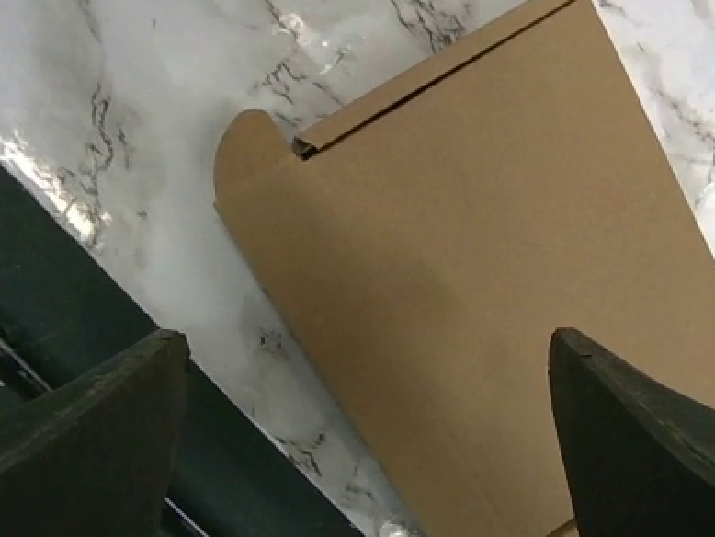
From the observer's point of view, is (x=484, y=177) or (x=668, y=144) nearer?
(x=484, y=177)

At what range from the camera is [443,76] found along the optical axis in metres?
0.18

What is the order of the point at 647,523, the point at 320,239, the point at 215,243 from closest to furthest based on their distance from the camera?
the point at 647,523 < the point at 320,239 < the point at 215,243

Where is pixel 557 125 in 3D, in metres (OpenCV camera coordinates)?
(0.051, -0.036, 0.180)

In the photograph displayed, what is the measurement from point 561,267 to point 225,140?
0.09m

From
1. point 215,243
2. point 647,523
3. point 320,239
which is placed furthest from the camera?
point 215,243

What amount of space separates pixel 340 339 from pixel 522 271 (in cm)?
5.0

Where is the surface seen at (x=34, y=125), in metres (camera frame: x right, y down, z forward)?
(-0.083, -0.037, 0.188)

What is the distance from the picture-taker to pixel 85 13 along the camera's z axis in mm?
186

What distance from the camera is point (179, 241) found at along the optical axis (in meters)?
0.20

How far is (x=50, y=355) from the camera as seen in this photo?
20.0cm

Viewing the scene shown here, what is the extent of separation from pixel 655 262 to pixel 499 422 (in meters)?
0.06

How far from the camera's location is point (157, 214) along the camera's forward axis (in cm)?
19.6

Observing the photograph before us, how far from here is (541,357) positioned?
189 millimetres

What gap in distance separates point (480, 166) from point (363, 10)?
0.06m

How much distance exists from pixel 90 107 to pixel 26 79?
0.02 m

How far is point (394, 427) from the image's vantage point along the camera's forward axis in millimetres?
187

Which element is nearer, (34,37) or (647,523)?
(647,523)

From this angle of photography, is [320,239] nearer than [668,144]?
Yes

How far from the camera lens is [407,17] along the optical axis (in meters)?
0.20

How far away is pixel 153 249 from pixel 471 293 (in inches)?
3.38

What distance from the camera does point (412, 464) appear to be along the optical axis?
7.47 inches

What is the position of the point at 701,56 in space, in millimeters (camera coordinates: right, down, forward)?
(105, -65, 212)
